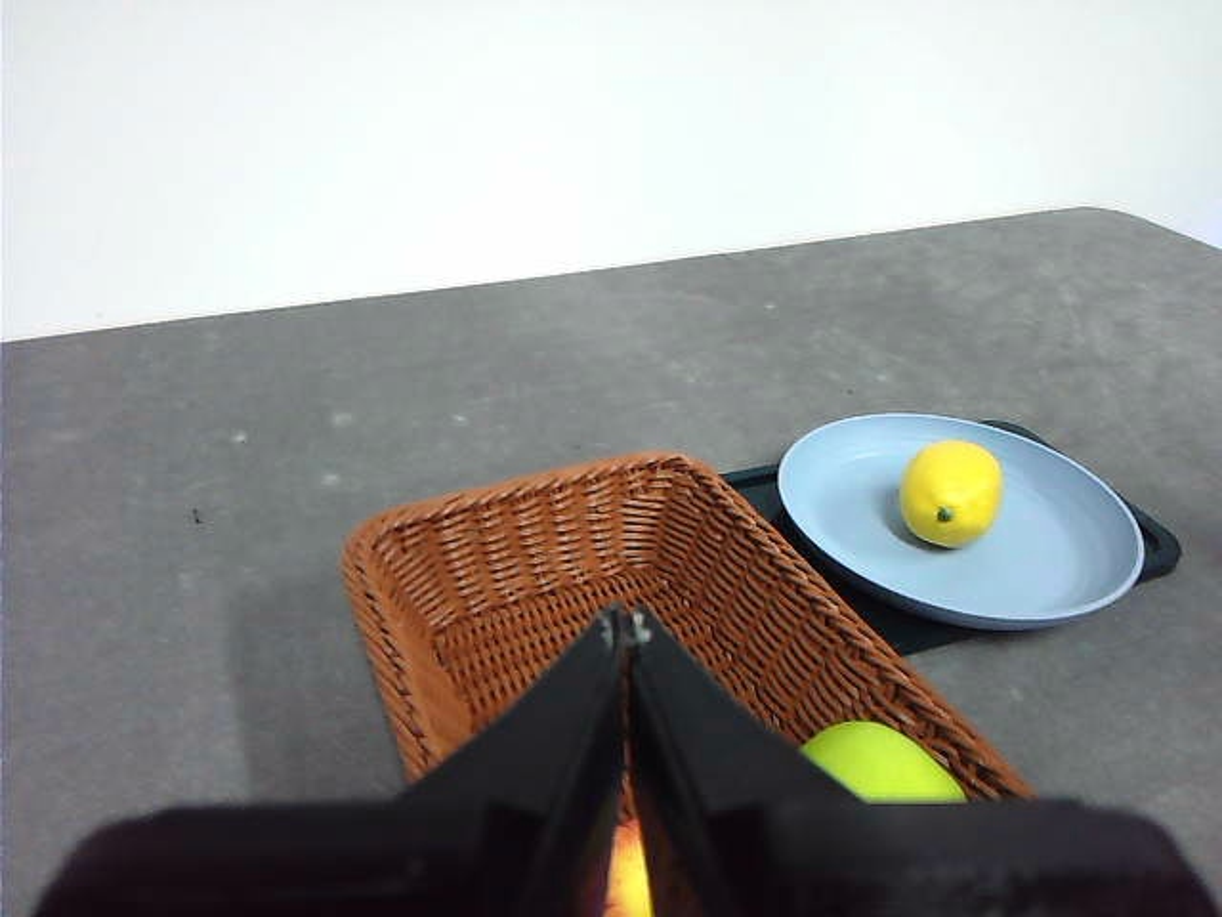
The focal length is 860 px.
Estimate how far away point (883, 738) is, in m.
0.306
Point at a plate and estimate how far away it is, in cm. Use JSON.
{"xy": [1043, 556], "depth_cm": 50.8}
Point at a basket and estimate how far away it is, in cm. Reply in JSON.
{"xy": [514, 572], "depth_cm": 44.9}
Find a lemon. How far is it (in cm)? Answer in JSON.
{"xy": [949, 491], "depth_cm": 48.2}
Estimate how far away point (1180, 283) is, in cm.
87.9
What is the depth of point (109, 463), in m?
0.548
